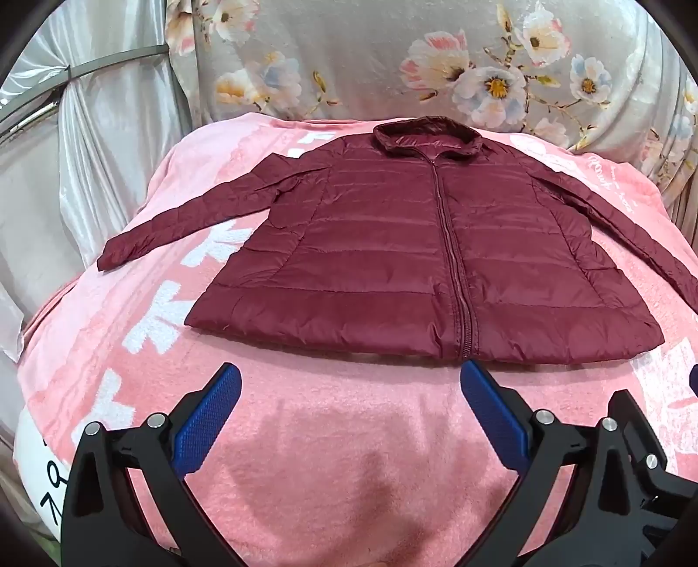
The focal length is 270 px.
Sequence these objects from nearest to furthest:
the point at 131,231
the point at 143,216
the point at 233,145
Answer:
1. the point at 131,231
2. the point at 143,216
3. the point at 233,145

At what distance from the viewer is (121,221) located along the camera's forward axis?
1.568 feet

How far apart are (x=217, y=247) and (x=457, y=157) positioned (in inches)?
18.07

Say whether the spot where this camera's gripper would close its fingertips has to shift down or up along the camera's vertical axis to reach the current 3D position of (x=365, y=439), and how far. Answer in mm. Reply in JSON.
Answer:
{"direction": "down", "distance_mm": 82}

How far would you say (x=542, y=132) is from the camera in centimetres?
54.2

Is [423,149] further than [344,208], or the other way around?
[423,149]

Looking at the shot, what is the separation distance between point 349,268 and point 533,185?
0.388 metres

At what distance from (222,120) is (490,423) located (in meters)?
0.937

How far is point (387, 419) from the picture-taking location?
0.606 feet

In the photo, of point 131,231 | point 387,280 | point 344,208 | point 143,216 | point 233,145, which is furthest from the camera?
point 233,145

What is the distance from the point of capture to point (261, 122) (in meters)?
0.657

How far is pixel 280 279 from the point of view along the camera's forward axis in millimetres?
264

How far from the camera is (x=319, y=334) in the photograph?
211 millimetres

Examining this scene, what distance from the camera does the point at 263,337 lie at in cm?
22.1

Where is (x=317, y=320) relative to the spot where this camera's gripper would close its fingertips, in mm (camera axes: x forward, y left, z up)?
(87, 25, 5)

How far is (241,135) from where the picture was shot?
1.916 feet

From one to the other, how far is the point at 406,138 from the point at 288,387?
0.543 metres

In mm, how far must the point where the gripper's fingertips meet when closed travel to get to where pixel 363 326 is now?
80

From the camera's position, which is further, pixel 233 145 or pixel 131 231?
pixel 233 145

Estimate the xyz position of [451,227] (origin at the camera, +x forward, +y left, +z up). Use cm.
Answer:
(30.4, -12.6, 6.8)

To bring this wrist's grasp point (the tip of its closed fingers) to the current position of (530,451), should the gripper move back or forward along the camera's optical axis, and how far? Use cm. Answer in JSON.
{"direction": "back", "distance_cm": 7.8}

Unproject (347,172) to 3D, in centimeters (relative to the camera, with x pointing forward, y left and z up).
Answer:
(43.9, 0.2, 19.4)

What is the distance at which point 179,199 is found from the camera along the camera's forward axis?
0.489 metres

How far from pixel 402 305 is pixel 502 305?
94 millimetres

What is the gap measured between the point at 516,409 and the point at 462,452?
0.125 metres

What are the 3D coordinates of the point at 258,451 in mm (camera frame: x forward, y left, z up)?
(173, 71, -132)
